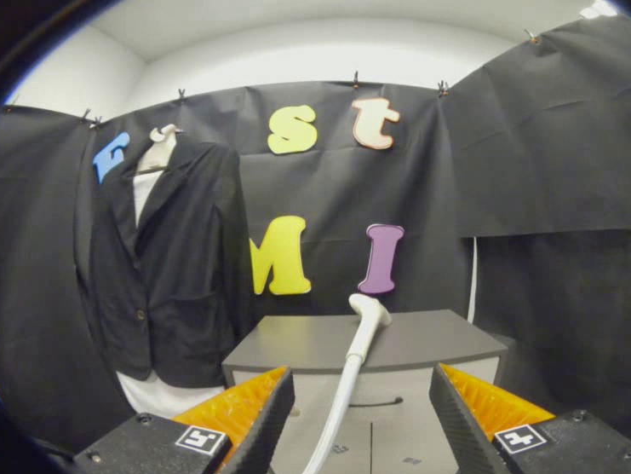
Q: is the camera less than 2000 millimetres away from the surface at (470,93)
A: yes
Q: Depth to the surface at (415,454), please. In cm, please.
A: approximately 39.3 centimetres
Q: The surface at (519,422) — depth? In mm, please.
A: approximately 56 millimetres
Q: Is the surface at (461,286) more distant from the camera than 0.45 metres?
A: yes
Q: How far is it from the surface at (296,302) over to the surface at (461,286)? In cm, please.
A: approximately 63.6 centimetres
